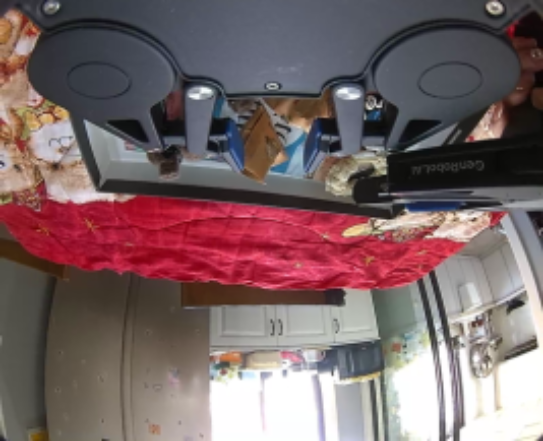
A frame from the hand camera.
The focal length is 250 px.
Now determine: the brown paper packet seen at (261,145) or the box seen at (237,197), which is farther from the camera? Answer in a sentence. My answer is the box.
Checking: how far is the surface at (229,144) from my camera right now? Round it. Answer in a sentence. The depth is 0.10 m.
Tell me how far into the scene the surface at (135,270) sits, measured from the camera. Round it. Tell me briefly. Roughly 0.42 m from the viewpoint.
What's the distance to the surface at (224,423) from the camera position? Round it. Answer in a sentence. The depth is 1.50 m.
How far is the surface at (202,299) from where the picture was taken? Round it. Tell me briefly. Close to 0.60 m.
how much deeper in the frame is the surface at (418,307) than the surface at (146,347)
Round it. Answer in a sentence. The surface at (418,307) is farther by 0.68 m.
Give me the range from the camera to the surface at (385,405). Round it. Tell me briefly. Close to 1.67 m.
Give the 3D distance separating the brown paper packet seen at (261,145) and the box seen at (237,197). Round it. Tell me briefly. About 0.07 m, straight-line.
